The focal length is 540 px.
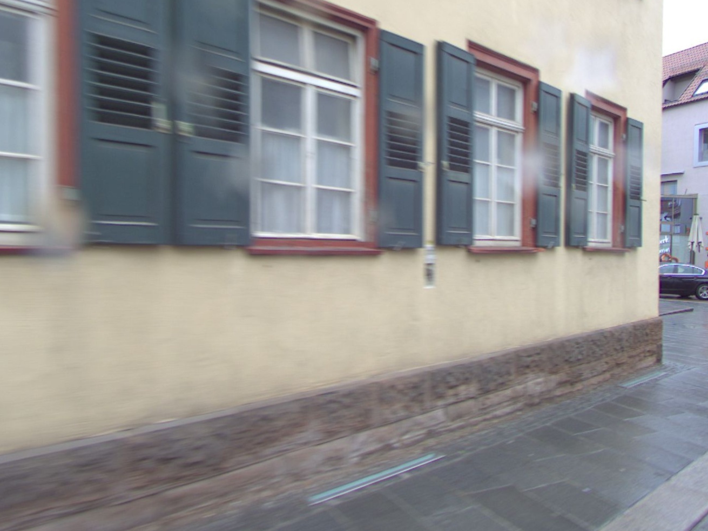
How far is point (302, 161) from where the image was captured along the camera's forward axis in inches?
138

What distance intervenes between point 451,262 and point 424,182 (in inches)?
28.9

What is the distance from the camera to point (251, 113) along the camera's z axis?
3.03m

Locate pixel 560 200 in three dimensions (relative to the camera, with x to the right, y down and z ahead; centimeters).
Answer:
(206, -63, 553)

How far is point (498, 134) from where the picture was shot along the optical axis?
501cm

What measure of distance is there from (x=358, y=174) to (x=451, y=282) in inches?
47.8

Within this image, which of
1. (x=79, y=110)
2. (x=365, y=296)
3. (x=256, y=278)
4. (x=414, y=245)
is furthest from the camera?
(x=414, y=245)

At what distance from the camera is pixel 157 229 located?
2651 millimetres

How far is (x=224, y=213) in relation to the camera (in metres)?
2.91

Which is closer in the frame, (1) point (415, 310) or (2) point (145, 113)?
(2) point (145, 113)

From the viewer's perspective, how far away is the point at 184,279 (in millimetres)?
2840

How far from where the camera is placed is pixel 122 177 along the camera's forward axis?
2519mm

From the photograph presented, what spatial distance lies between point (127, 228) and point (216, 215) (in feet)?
1.61

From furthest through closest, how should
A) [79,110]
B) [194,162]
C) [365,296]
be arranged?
1. [365,296]
2. [194,162]
3. [79,110]

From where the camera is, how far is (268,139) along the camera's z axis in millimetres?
3353

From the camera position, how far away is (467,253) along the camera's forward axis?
4.51 m

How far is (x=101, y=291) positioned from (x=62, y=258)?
0.23 metres

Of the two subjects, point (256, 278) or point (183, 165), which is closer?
point (183, 165)

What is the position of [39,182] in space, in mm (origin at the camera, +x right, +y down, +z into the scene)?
(-1481, -376, 2433)

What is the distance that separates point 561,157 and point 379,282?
9.01 feet

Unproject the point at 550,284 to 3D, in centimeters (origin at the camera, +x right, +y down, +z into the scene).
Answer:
(195, 18, 549)

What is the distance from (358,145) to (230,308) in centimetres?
151

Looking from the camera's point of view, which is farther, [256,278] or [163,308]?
[256,278]
